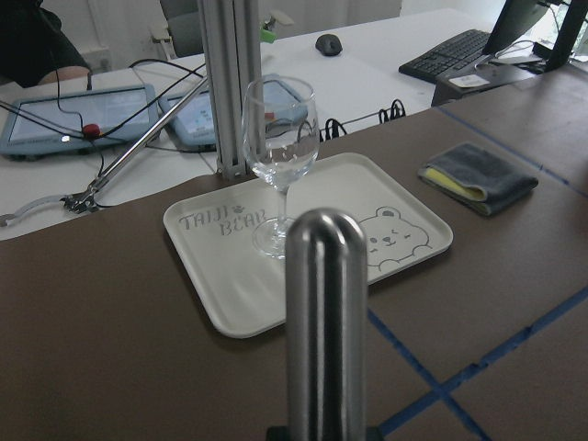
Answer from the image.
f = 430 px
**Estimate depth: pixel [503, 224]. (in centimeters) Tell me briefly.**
The camera sees pixel [503, 224] at a depth of 55 centimeters.

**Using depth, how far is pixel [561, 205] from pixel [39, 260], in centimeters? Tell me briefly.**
Pixel [561, 205] and pixel [39, 260] sit about 67 centimeters from each other.

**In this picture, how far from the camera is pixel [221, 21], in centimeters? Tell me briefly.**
Along the camera's viewing axis, pixel [221, 21] is 46 centimeters out.

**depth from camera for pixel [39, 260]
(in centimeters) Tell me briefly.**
The distance from the camera to pixel [39, 260] is 49 centimeters.

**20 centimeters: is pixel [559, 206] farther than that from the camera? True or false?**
true

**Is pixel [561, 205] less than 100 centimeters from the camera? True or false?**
true

